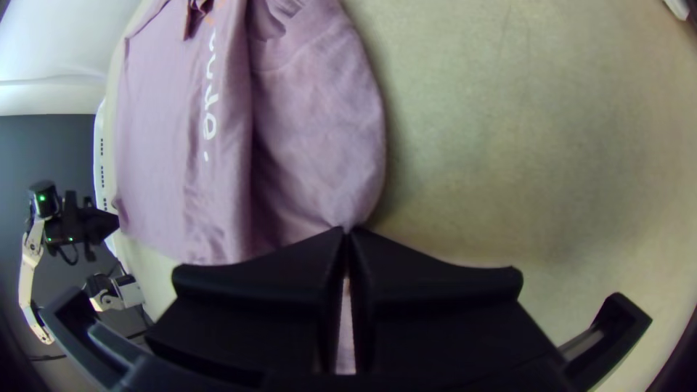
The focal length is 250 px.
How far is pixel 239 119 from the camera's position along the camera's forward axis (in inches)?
4.92

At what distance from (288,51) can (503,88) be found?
0.335 ft

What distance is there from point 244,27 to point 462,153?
140 mm

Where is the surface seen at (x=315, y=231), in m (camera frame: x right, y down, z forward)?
(-0.016, 0.032, 0.118)

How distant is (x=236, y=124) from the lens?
4.92 inches

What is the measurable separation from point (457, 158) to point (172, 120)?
23.4 cm

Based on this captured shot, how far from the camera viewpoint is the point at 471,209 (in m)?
0.09

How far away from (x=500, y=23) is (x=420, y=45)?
0.04 m

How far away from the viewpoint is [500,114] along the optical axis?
8.3 cm

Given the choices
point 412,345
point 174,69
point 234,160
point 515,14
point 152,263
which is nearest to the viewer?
point 412,345

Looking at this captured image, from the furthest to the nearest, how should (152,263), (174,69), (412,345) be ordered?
(152,263) → (174,69) → (412,345)

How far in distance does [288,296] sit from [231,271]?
0.63 inches

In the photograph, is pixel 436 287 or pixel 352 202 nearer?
pixel 436 287

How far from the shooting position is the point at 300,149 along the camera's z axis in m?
0.12

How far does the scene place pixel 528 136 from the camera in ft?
0.26

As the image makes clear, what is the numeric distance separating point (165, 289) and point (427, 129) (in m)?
0.38

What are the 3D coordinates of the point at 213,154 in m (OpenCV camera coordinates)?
(-0.087, -0.008, 0.143)

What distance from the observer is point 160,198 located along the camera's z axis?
0.21 m

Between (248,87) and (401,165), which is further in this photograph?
(248,87)

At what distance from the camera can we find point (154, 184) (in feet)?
0.73

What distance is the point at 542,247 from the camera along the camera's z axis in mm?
76

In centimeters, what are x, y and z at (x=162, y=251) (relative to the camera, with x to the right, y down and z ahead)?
(-22.8, 10.5, 23.0)

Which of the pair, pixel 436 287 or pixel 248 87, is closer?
pixel 436 287
